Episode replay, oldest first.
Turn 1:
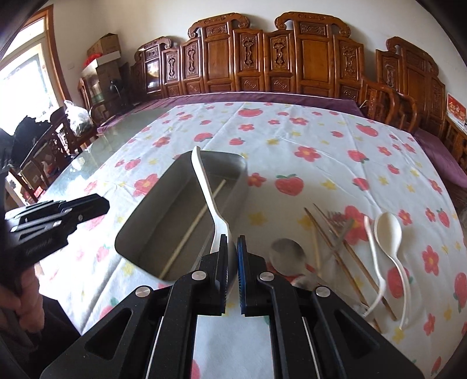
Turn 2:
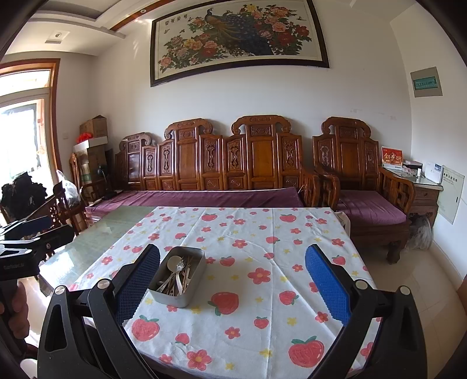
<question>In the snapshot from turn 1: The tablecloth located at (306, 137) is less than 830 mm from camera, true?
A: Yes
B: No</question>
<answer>A</answer>
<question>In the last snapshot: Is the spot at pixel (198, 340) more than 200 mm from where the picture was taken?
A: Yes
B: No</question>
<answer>A</answer>
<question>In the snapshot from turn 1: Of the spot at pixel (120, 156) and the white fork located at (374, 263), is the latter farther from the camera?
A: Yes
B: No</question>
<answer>B</answer>
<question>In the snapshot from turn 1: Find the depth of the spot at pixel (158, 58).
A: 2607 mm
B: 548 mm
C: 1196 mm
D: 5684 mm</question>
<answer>C</answer>
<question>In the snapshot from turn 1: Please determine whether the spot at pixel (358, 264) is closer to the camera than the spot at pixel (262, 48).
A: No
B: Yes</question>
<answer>B</answer>
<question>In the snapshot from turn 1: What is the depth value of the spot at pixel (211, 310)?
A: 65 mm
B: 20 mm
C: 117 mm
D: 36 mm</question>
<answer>A</answer>
